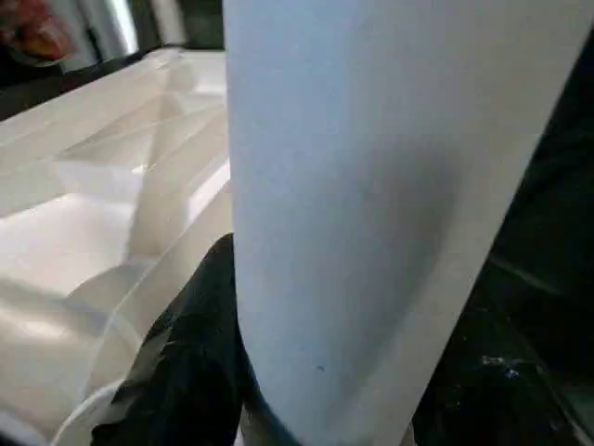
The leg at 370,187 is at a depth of 47mm.
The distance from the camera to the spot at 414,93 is 42mm.
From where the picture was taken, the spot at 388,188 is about 47mm away.
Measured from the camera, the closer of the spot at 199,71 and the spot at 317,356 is the spot at 317,356.
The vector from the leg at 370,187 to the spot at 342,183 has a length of 4mm.
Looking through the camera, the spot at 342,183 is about 48mm away.
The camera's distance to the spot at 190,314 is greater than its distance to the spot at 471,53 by 24mm.
